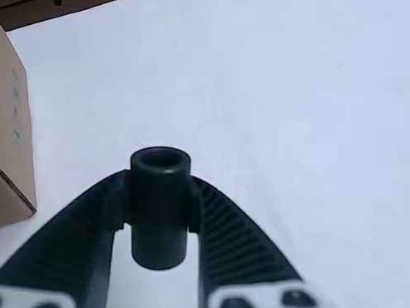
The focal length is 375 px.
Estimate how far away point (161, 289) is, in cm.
18.7
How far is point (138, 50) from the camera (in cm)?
30.6
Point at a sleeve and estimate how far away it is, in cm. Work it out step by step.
Location: (160, 218)
Edges: (160, 270), (164, 147)
Apparent span = √((164 - 160)² + (270 - 147)²) = 123 px
Physical span ≈ 4.2 cm
Distance = focal length · physical span / apparent span = 375 · 4.2 / 123 = 12.8 cm
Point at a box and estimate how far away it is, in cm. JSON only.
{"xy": [2, 109], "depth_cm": 22.3}
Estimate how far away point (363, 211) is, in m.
0.19
